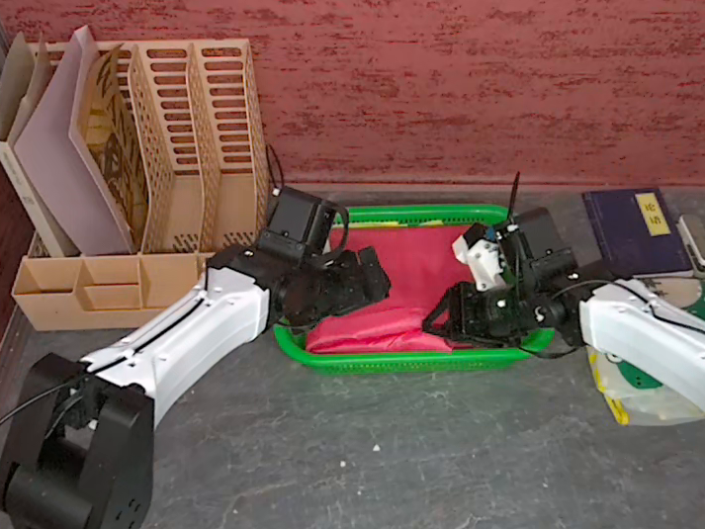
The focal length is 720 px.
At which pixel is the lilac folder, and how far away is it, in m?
(78, 212), 0.988 m
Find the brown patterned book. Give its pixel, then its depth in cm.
(110, 129), 102.7 cm
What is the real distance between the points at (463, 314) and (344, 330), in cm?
20.0
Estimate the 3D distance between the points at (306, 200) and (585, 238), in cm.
60.1
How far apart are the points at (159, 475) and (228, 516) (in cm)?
11.1
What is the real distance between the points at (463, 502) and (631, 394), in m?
0.273
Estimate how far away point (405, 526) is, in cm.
87.2
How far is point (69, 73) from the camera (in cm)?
95.0
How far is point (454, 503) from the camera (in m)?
0.890
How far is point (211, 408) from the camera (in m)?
0.971
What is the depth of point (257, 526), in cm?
87.0
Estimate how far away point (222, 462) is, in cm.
92.5
